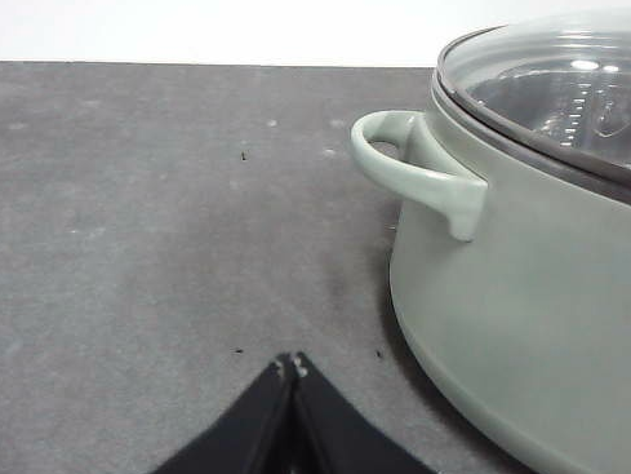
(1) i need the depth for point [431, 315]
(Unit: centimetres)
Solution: Roughly 25.1 cm
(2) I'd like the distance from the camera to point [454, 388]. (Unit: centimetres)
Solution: Roughly 24.8 cm
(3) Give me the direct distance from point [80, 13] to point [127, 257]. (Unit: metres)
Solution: Roughly 0.452 m
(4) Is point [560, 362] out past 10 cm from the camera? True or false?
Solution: True
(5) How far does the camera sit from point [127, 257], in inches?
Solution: Roughly 14.3 in
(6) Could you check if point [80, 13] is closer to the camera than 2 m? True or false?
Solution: True
